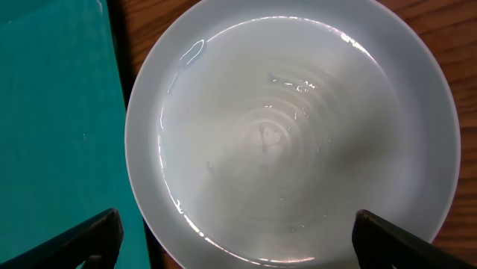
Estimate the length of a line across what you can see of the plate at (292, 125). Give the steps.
Real size ≈ 18.9 cm
Opposite edges: (126, 134), (458, 134)
Size in pixels = 458 − 126 = 332 px
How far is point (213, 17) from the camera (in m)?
0.15
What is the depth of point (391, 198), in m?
0.14
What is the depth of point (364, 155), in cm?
14.1
